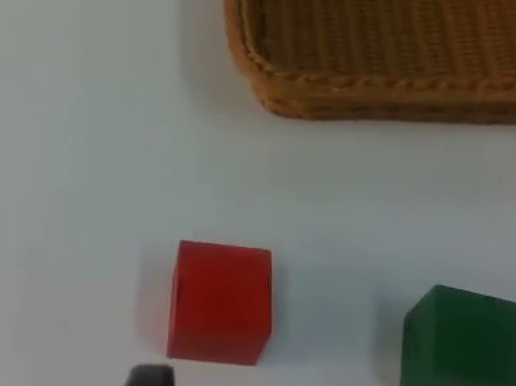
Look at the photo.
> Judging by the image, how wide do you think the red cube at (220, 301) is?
0.052 meters
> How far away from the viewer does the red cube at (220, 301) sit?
0.401 meters
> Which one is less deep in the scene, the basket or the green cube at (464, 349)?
the green cube
